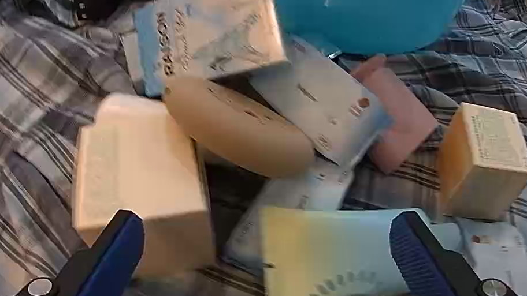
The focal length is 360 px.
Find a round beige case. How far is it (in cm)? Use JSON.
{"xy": [239, 132], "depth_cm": 14.3}
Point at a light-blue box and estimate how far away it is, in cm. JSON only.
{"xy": [210, 34], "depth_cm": 19.3}
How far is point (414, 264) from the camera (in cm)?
9.0
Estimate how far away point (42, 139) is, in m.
0.194
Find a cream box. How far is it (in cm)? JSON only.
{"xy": [141, 184], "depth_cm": 13.7}
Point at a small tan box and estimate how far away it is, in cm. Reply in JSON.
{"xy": [485, 161], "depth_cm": 16.1}
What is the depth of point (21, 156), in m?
0.180
